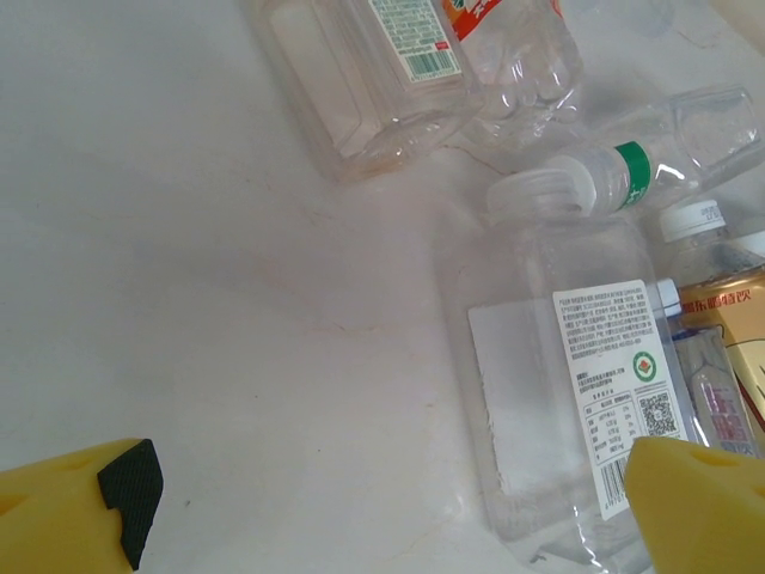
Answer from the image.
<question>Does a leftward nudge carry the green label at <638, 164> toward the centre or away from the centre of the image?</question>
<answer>toward the centre</answer>
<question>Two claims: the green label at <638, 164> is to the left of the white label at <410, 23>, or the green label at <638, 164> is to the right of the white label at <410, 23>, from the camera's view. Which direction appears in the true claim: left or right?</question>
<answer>right</answer>
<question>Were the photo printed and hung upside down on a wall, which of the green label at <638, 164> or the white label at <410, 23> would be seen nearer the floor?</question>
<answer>the white label</answer>
